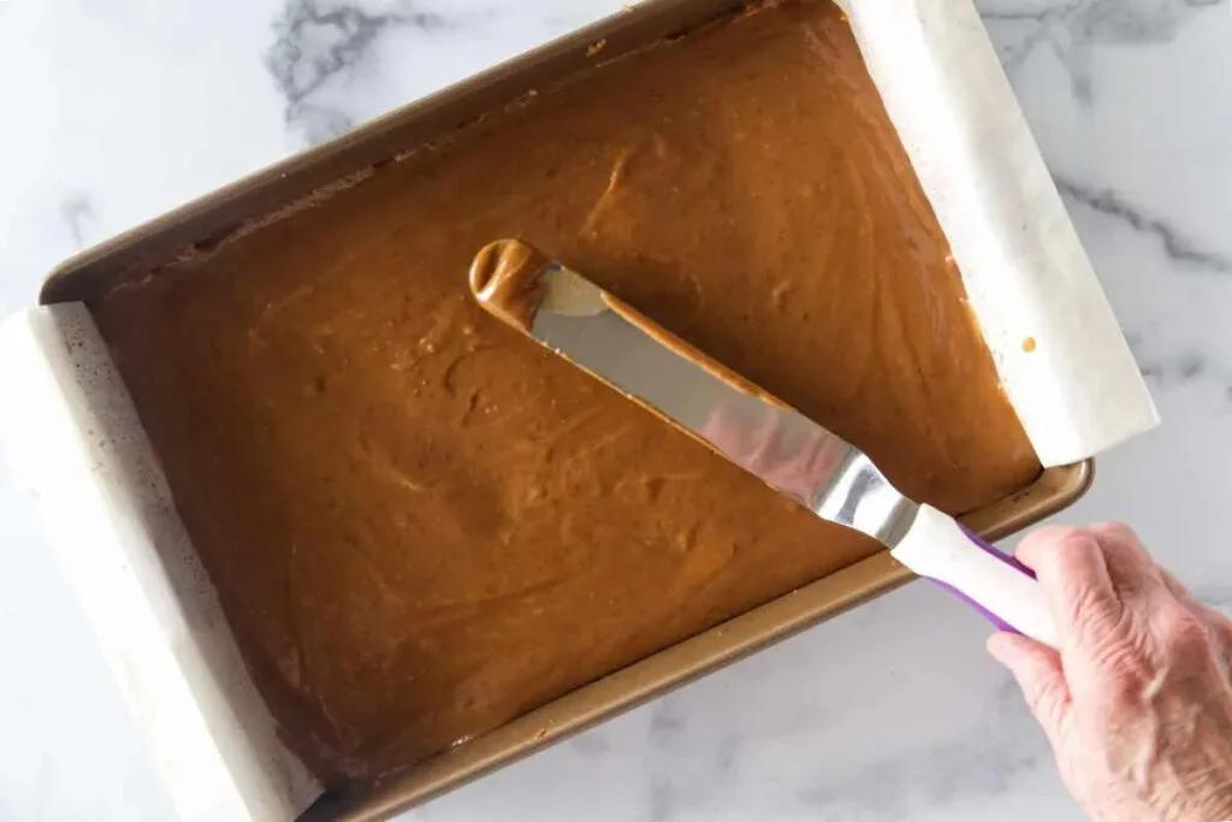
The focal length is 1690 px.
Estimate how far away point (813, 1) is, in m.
0.652
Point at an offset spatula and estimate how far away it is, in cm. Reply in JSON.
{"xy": [752, 427], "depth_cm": 62.7}
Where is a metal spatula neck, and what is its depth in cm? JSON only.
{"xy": [865, 501], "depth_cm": 62.2}
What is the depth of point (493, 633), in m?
0.654
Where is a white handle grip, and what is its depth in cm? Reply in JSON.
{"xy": [977, 574], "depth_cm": 59.3}
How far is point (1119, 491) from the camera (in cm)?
69.6
